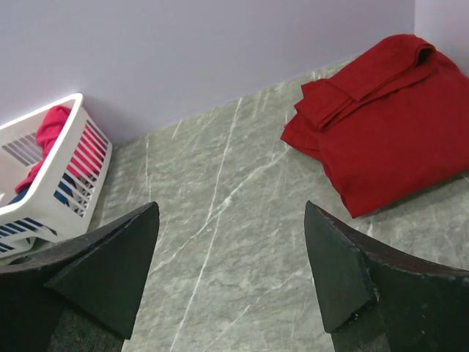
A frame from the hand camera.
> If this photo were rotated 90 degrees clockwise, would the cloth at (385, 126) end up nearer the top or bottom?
Bottom.
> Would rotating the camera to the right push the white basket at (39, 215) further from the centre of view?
Yes.
